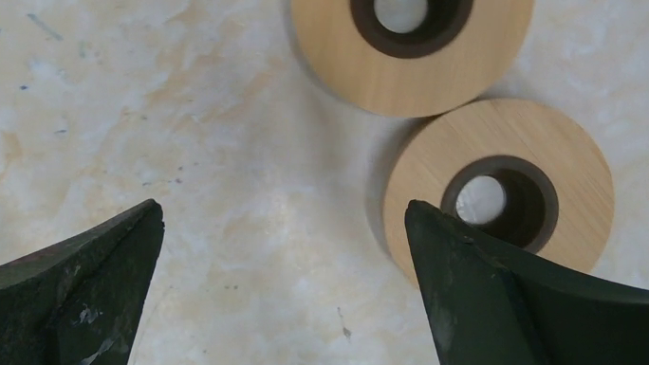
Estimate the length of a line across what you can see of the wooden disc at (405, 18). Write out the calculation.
True span: about 11.8 cm
Edge pixels: (292, 18), (529, 18)
Span in pixels = 529 - 292 = 237 px
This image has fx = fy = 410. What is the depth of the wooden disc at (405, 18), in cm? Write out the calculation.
Depth = focal length * true span / span in pixels = 410 * 11.8 / 237 = 20.4 cm
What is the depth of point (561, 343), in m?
0.07
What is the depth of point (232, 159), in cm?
24.7
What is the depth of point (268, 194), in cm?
24.8
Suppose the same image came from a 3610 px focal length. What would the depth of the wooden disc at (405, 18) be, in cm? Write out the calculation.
Depth = focal length * true span / span in pixels = 3610 * 11.8 / 237 = 179.7 cm
